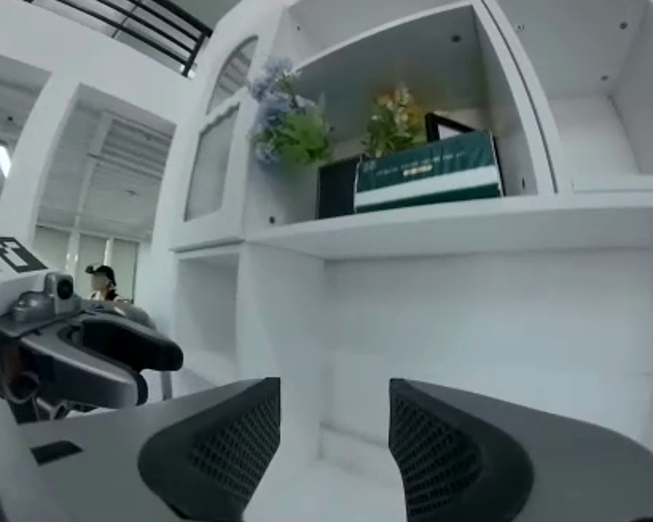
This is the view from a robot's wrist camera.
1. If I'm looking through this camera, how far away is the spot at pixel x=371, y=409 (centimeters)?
It's 47.9cm away.
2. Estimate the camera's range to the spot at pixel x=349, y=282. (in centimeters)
The depth is 54.8cm.
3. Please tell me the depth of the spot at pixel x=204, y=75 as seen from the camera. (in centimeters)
140.0cm from the camera.
